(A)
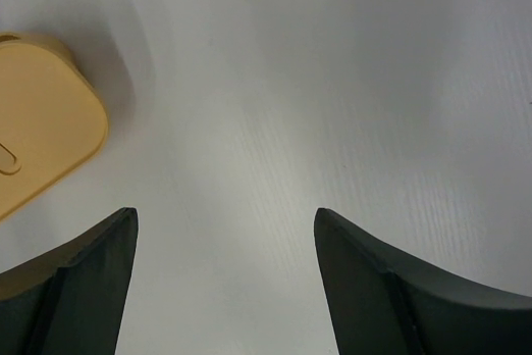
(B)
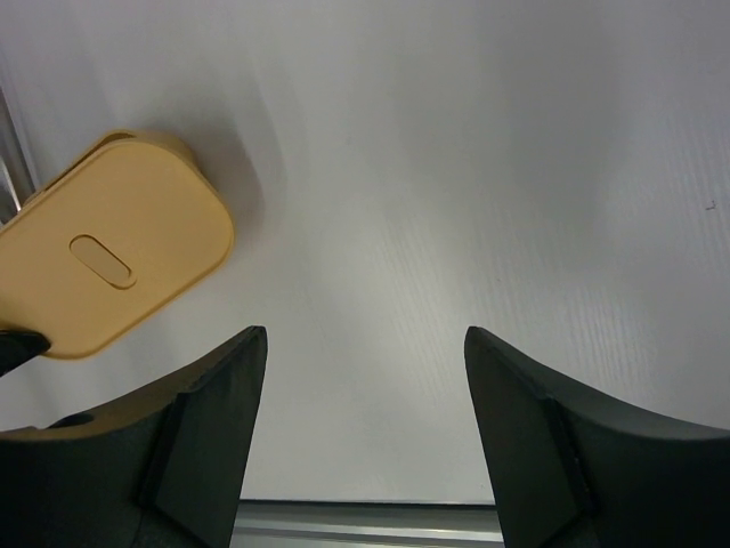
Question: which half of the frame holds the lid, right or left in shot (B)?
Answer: Left

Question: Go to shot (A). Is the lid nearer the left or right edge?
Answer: Left

